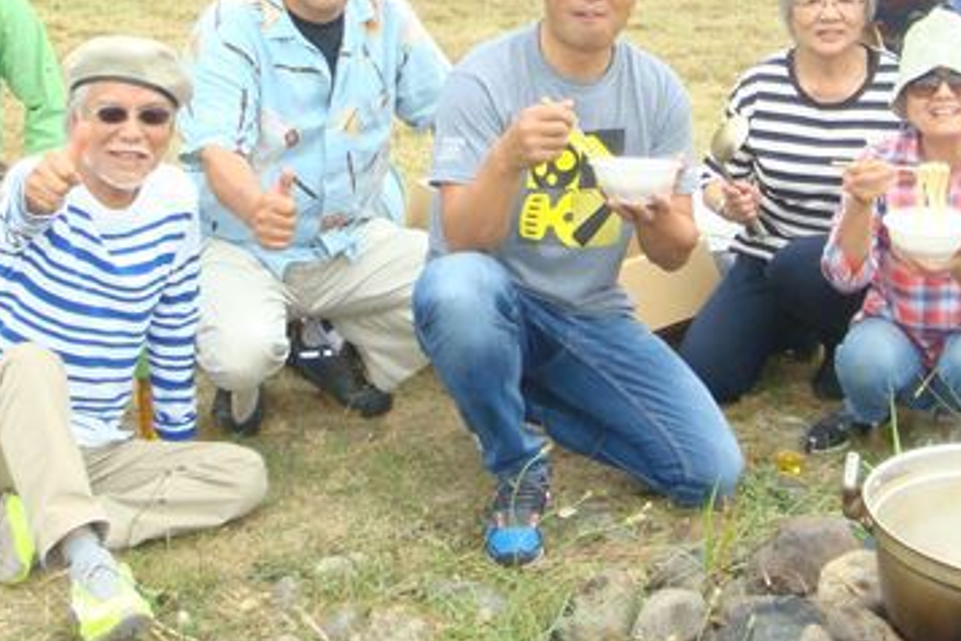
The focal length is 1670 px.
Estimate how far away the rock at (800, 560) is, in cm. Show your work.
Opposite edges: (762, 589), (840, 516)
True span ≈ 20.1 cm
Apparent span = √((840 − 762)² + (589 − 516)²) = 107 px
Distance from the camera = focal length × true span / apparent span = 1670 × 20.1 / 107 = 313.7 cm
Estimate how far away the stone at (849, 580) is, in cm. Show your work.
Opposite edges: (815, 594), (882, 594)
True span ≈ 11.9 cm
Apparent span = 882 − 815 = 67 px
Distance from the camera = focal length × true span / apparent span = 1670 × 11.9 / 67 = 296.6 cm
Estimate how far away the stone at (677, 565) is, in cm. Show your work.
Opposite edges: (648, 568), (706, 568)
True span ≈ 11.1 cm
Apparent span = 706 − 648 = 58 px
Distance from the camera = focal length × true span / apparent span = 1670 × 11.1 / 58 = 319.6 cm
